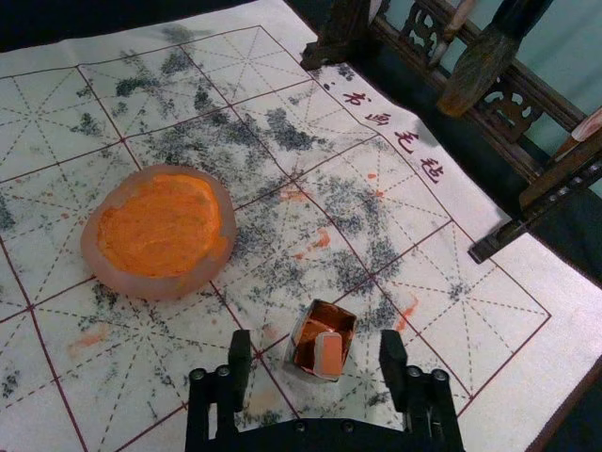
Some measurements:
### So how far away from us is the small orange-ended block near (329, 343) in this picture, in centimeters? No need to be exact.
About 16 cm.

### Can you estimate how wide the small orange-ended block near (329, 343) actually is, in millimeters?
Around 12 mm across.

